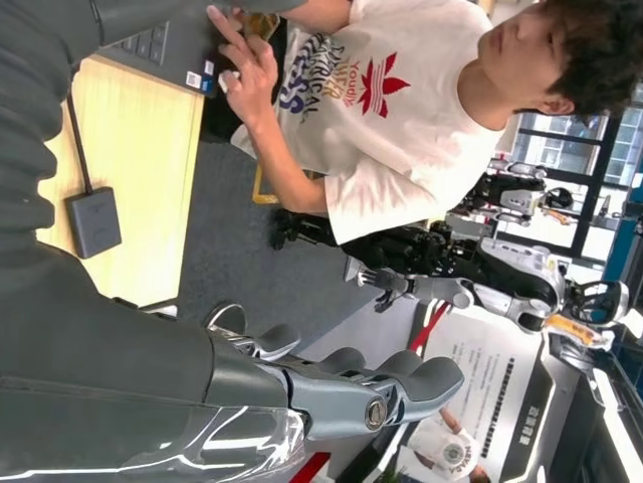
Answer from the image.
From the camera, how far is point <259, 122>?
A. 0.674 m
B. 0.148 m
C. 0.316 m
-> A
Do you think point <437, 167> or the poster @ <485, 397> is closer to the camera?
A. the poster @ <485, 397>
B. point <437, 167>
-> B
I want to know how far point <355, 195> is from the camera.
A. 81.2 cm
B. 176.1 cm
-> A
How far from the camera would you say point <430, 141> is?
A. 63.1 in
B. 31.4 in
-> B
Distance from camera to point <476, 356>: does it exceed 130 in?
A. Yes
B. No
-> A
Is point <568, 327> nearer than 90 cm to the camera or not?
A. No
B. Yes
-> A
